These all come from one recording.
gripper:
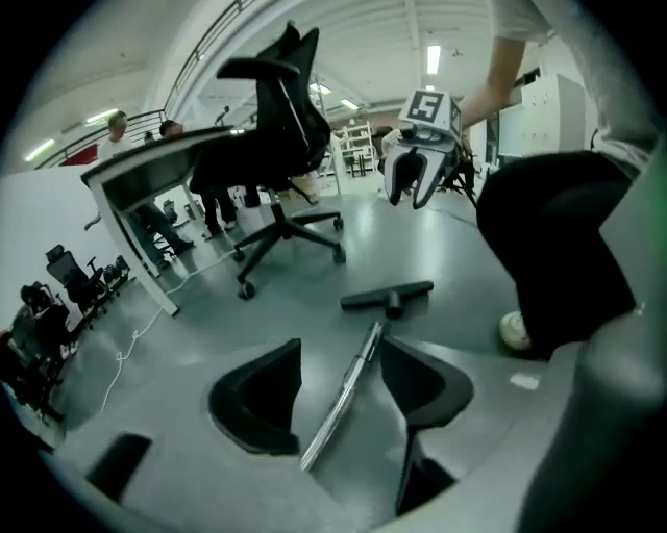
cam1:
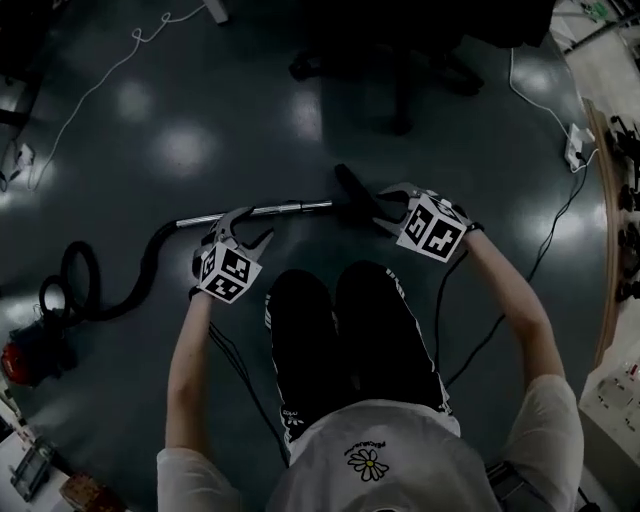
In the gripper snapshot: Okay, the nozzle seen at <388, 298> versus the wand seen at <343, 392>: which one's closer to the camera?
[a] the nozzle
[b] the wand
b
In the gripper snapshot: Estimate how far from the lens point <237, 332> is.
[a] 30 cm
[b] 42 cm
b
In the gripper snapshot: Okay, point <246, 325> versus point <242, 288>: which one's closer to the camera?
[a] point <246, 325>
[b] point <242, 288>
a
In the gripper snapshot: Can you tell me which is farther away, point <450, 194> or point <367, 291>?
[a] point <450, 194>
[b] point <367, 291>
a
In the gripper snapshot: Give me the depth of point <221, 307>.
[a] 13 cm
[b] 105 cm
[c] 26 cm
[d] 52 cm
d
